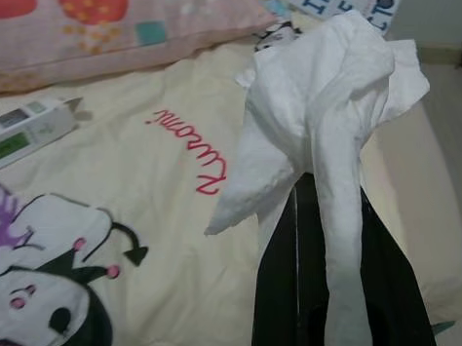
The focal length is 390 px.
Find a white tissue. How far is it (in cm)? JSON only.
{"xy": [321, 90], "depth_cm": 10.6}
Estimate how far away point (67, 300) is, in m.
0.34
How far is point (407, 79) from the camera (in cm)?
12.7
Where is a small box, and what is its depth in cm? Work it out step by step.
Position in the image: (21, 131)
Opposite edges: (15, 109), (34, 150)
Span in the image = sqrt((34 - 15)^2 + (150 - 109)^2) = 45 px
Actual span ≈ 4.4 cm
Distance from the camera = focal length * actual span / span in the image = 390 * 4.4 / 45 = 38.1 cm
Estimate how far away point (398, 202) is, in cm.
46.3
